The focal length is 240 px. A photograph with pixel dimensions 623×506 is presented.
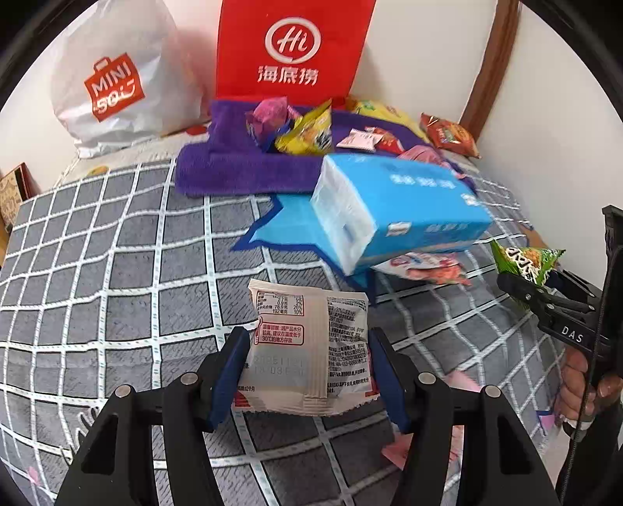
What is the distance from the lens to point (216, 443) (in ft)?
0.300

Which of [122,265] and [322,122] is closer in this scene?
[122,265]

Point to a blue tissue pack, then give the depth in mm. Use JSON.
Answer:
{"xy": [398, 206], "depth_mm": 146}

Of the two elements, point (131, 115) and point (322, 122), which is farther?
point (131, 115)

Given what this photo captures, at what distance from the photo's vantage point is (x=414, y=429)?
0.057 m

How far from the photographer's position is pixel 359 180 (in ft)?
0.509

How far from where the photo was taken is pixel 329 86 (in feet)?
1.017

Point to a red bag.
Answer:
(291, 47)

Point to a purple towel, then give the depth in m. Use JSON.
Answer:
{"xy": [233, 171], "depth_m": 0.188}

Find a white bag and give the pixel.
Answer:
[117,77]

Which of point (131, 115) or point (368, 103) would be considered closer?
point (131, 115)

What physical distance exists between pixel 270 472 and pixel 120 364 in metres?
0.106

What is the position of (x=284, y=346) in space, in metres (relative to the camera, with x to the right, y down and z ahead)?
(-0.010, 0.032, 0.099)

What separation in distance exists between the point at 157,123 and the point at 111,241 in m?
0.234

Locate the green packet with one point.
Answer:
[525,261]

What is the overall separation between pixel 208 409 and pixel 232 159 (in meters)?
0.188

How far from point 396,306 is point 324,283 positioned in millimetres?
56

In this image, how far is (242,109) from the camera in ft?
0.976

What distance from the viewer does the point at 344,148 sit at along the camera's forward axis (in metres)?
0.300

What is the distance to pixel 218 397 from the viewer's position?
0.219ft

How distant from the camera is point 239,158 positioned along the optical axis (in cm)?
18.5

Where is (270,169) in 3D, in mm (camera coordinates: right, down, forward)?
(-32, -89, 195)

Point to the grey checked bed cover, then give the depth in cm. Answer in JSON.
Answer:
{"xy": [117, 273], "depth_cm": 13.8}
